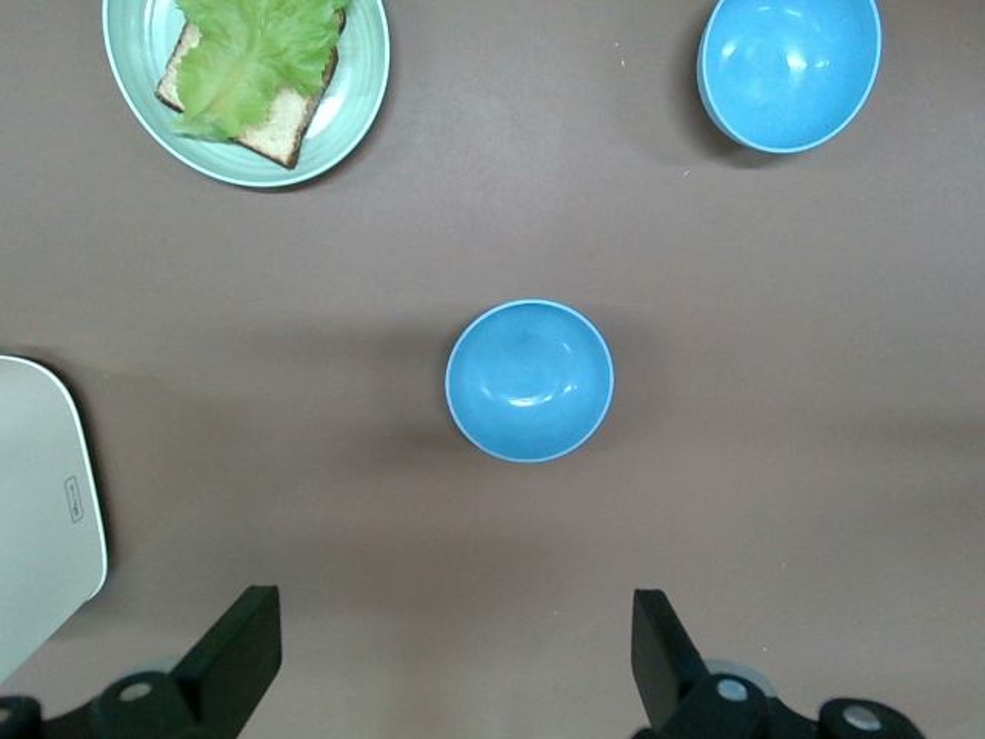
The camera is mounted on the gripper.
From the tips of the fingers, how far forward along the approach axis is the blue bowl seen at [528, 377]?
360 mm
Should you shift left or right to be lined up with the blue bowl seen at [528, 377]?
Right
